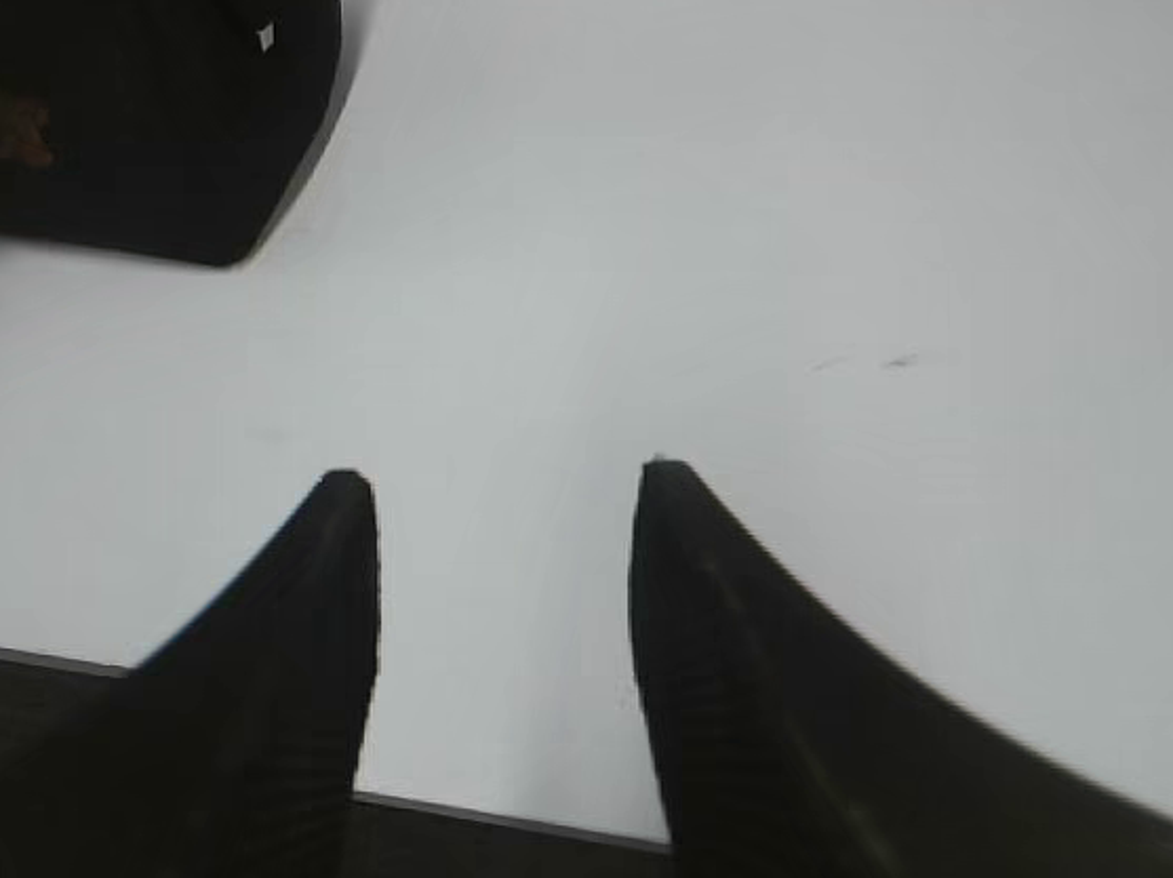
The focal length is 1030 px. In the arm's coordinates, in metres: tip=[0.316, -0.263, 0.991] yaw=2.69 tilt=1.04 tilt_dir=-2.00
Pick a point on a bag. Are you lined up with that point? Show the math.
Bag: pixel (116, 78)
Where the gripper would land, going straight down: (525, 842)
Gap right in the image: about -0.132 m
Gap up in the image: about 0.225 m
Image right, in the arm's axes = (cos(yaw), sin(yaw)) = (cos(2.69), sin(2.69)) = (-0.900, 0.436)
Image up, in the arm's axes = (-sin(yaw), cos(yaw)) = (-0.436, -0.900)
Move = gap right * image right + gap up * image up = -0.132 * (-0.900, 0.436) + 0.225 * (-0.436, -0.900) = (0.021, -0.260) m
Goal = tip + move = (0.316, -0.263) + (0.021, -0.260) = (0.337, -0.523) m
Length of the move = sqrt(0.021^2 + (-0.260)^2) = 0.261 m
Lined up (within 0.02 m)? 0.261 >= 0.02, so no
